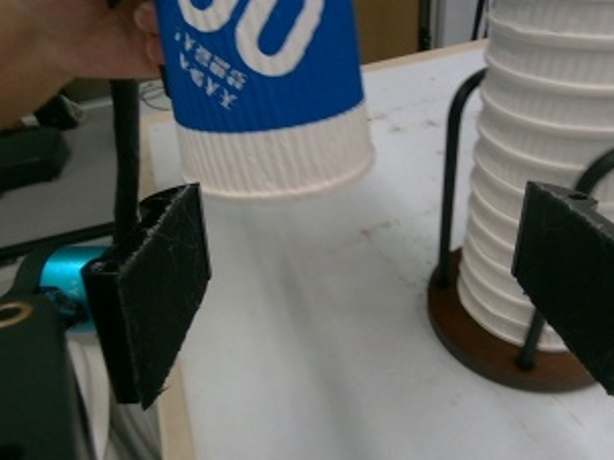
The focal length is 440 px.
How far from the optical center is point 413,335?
0.240 metres

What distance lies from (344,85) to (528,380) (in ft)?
0.526

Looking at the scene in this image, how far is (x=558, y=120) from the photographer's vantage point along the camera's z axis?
0.145 meters

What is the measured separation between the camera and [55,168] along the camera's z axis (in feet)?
1.284

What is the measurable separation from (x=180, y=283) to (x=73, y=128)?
99.01 inches

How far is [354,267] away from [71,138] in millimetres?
2258

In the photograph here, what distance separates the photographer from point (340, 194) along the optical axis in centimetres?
36.2

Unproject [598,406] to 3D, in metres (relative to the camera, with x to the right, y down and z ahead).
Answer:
(0.134, 0.081, 0.194)

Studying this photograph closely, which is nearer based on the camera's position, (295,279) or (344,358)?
(344,358)

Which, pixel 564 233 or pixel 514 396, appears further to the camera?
pixel 514 396

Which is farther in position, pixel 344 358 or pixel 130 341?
pixel 344 358

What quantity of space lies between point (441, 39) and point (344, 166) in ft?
7.209

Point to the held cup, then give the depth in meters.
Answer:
[263, 83], 0.128 meters

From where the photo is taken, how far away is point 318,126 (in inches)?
5.32

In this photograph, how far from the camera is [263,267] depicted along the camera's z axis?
0.301 meters

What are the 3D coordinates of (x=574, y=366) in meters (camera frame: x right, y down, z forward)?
(0.126, 0.064, 0.199)

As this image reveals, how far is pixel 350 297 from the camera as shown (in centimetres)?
26.9

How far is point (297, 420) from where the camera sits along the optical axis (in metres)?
0.209
